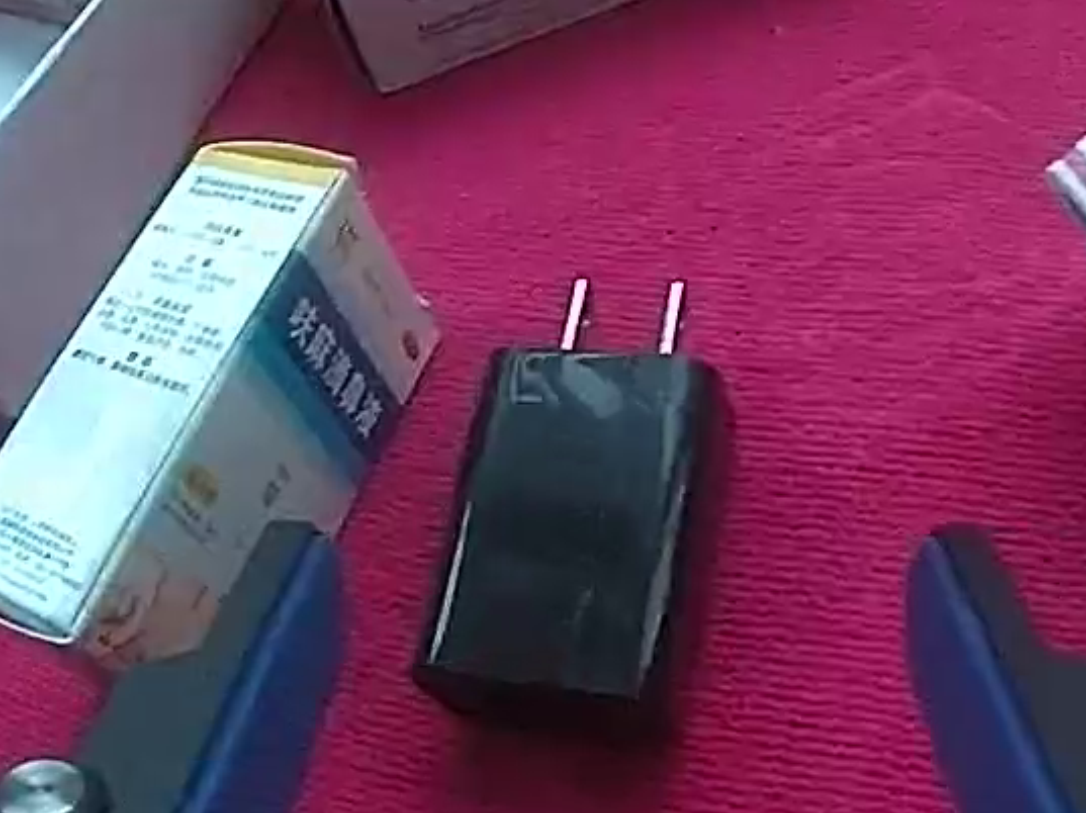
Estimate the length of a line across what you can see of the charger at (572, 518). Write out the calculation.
Physical span ≈ 4.4 cm
Edges: (534, 725), (603, 351)
Apparent span = √((603 - 534)² + (725 - 351)²) = 380 px
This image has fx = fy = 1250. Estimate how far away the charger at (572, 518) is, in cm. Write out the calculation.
Distance = focal length · physical span / apparent span = 1250 · 4.4 / 380 = 14.5 cm
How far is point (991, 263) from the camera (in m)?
0.168
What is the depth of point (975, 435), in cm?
15.2
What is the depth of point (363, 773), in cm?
13.9
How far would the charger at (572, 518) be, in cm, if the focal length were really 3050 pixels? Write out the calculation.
Distance = focal length · physical span / apparent span = 3050 · 4.4 / 380 = 35.3 cm
